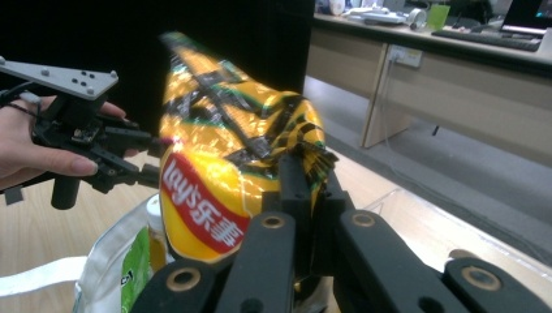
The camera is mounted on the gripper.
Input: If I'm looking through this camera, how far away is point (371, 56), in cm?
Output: 159.9 cm
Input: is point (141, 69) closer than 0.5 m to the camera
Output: No
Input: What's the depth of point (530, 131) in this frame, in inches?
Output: 46.6 in
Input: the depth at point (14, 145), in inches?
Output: 9.7 in
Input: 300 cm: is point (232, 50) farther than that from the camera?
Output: No
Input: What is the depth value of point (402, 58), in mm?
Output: 1476 mm
